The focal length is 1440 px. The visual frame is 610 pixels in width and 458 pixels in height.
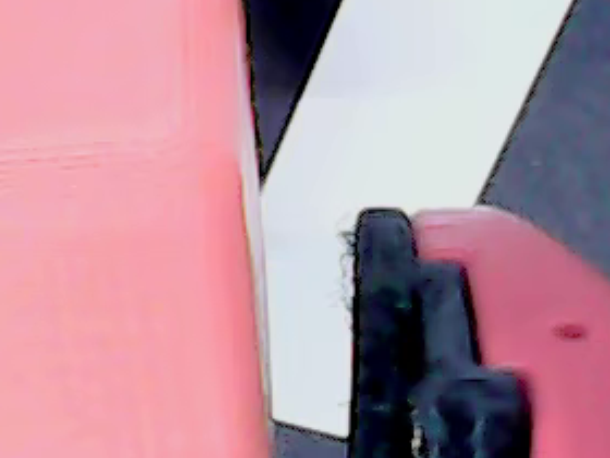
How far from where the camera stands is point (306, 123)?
0.306 ft

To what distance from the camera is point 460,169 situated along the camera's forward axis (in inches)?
3.74

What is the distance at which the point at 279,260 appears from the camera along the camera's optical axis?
0.099m

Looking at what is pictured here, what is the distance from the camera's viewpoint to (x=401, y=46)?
0.091 meters

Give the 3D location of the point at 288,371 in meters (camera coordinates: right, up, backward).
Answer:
(-0.001, -0.010, -0.104)

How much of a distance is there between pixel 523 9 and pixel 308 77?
0.047ft

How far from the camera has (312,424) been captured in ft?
0.348

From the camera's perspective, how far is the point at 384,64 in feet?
0.300

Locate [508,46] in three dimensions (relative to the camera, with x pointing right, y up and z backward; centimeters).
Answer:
(1.3, 1.2, -9.1)

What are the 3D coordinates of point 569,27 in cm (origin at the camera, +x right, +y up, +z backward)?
(1.7, 1.3, -9.0)

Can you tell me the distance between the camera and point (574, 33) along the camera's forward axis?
0.090m

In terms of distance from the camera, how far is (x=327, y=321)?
0.334 ft

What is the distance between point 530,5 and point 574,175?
0.041 ft

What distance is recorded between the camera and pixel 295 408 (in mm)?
105
